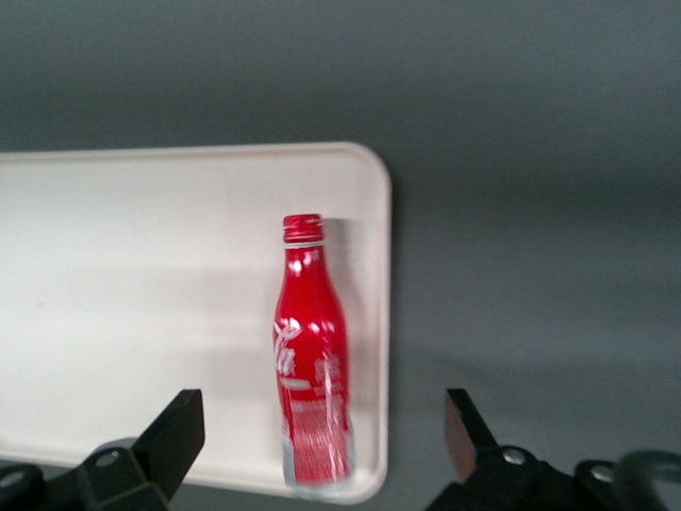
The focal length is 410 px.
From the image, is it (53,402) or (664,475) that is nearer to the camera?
(664,475)

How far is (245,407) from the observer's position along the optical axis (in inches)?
13.43

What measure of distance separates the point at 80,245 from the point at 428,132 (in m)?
0.315

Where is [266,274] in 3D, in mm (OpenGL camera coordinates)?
(-64, -15, -335)

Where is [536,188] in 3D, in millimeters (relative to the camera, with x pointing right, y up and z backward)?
(140, 49, -298)

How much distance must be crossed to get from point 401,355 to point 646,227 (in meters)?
0.197

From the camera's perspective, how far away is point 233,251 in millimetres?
339

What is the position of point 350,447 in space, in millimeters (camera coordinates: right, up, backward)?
(4, -142, -303)

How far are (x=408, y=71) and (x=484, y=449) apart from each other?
28.0cm

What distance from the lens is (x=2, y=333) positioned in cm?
37.8

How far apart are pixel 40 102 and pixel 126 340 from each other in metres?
0.226

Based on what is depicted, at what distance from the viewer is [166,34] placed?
341mm

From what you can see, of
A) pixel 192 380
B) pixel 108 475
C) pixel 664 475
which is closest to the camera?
pixel 108 475

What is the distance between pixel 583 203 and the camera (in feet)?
0.960

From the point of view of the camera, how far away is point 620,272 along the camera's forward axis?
11.43 inches

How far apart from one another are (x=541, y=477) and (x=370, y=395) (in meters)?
0.242

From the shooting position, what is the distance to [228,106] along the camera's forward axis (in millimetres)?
334

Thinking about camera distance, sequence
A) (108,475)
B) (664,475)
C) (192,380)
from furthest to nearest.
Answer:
(192,380) → (664,475) → (108,475)

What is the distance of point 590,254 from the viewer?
11.54 inches

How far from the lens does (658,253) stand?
28.6 cm

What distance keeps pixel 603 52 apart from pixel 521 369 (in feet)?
0.770

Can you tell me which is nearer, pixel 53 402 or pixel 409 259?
pixel 409 259

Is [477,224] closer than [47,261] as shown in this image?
Yes
